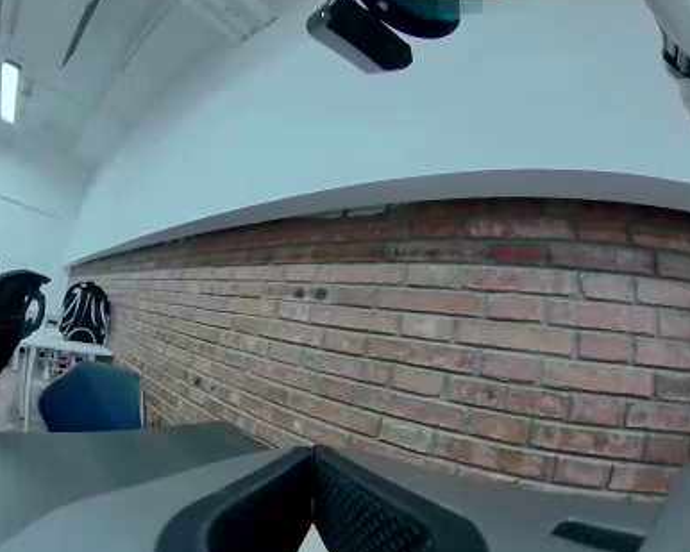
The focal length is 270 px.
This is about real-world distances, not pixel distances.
The spot at (496, 161) lies at a distance from the spot at (192, 408) of about 1.134 metres.
The range from the camera to the spot at (424, 349) is 0.562 metres.
The z-distance from the camera to the spot at (437, 277) is 0.606 metres.
The 3D distance between the spot at (154, 117) and the spot at (277, 345) comes to 2.473 metres.
The real-world distance between the spot at (437, 277) and the spot at (424, 349) is approximately 0.163 metres.
From the camera's viewpoint, the farther of the spot at (192, 408) and the spot at (496, 161) is the spot at (192, 408).
Between the spot at (286, 377) and the spot at (154, 117), the lens is nearest to the spot at (286, 377).
